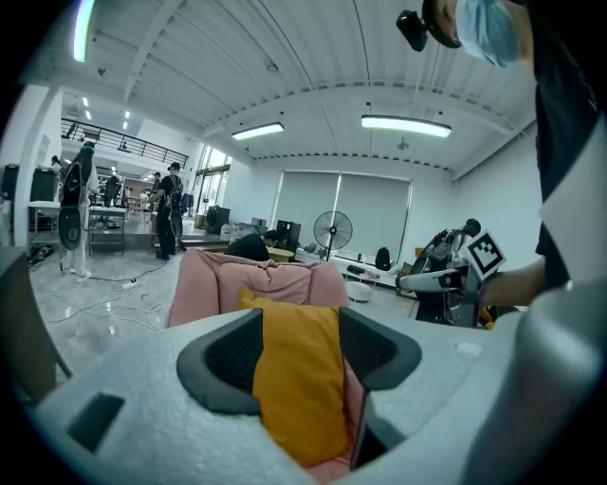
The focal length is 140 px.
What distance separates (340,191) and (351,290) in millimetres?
2472

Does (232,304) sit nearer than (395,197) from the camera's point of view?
Yes

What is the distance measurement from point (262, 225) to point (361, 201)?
110.71 inches

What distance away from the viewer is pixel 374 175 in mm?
3116

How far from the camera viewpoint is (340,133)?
7.724 ft

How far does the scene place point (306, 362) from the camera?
1.064 ft

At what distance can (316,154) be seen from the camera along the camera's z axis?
3486 millimetres

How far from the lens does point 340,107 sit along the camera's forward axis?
168.5 cm

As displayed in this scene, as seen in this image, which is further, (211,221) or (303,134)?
(211,221)

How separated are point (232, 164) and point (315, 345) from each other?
5979mm

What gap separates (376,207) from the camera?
10.640 feet

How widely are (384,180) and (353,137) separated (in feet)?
4.469

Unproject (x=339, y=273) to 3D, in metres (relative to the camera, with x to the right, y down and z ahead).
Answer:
(0.164, 0.160, 0.629)

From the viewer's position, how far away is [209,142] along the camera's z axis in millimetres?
2751

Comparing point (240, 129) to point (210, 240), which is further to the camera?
point (210, 240)

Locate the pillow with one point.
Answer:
(297, 380)

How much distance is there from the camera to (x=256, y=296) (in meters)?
0.471

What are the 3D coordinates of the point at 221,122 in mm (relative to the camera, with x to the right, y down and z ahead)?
(-1687, -2401, 2234)
